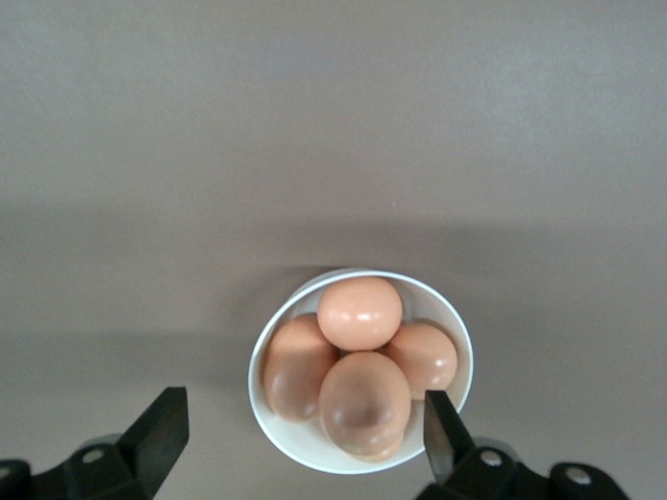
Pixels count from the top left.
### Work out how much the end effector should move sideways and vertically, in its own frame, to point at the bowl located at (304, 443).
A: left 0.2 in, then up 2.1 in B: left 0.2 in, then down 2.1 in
B

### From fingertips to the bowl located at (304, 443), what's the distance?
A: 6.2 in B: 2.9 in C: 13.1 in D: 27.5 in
B

